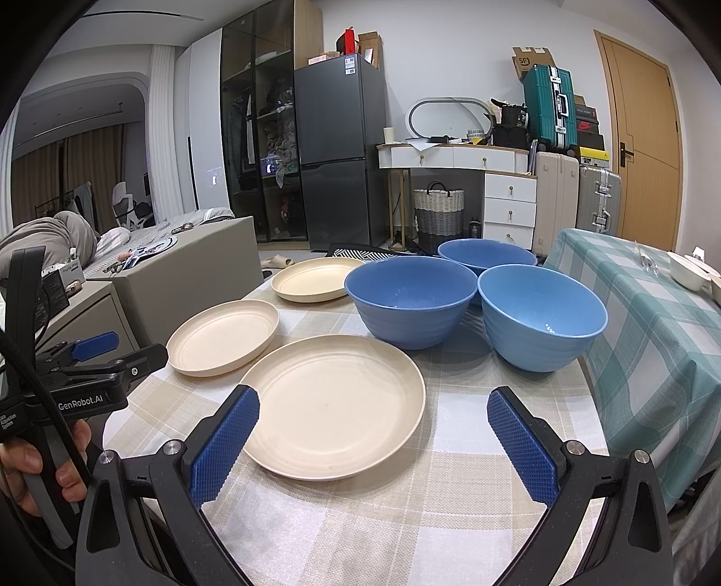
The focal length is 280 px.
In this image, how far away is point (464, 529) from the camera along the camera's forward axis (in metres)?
0.169

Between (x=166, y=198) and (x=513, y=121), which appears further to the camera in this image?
(x=166, y=198)

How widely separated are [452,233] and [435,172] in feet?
1.621

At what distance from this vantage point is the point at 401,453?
0.247 m

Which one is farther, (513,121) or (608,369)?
(513,121)

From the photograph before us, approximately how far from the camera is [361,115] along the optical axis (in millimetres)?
1597

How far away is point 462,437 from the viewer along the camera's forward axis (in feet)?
0.844

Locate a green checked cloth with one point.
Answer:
(653, 325)

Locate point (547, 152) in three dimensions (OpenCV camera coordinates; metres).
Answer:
(1.171, -1.073, 1.376)

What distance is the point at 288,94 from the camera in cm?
183.5

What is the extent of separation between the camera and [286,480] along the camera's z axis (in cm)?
21.9

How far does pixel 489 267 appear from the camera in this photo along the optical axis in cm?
52.2

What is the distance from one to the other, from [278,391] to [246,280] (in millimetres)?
565

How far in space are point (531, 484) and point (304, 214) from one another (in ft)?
8.203

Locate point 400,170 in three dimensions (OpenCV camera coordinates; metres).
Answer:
(0.201, -1.059, 1.889)

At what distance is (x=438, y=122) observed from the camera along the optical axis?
1812mm

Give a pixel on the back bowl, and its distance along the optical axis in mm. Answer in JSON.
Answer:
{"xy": [487, 254], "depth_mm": 530}

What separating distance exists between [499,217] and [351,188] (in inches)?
42.54

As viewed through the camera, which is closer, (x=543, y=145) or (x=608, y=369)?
(x=608, y=369)
